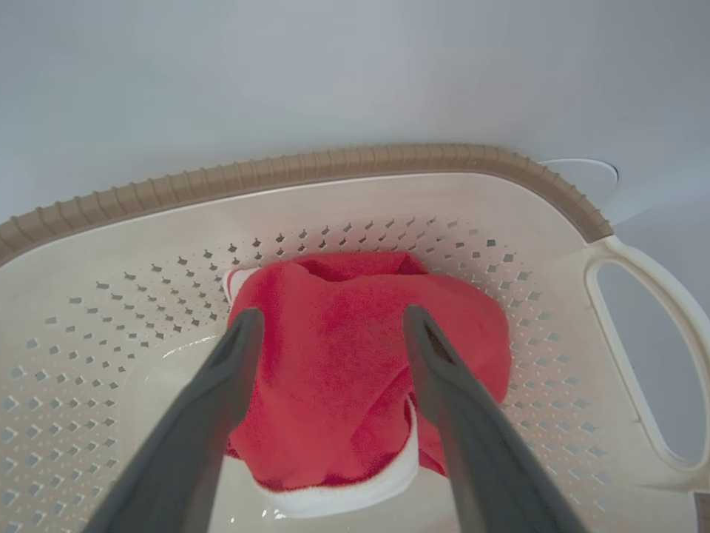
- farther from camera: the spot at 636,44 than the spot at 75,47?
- Yes.
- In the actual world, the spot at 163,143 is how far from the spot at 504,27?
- 152 millimetres.
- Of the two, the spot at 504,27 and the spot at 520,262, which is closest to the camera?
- The spot at 504,27.
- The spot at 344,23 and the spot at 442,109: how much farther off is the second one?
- 46 millimetres.
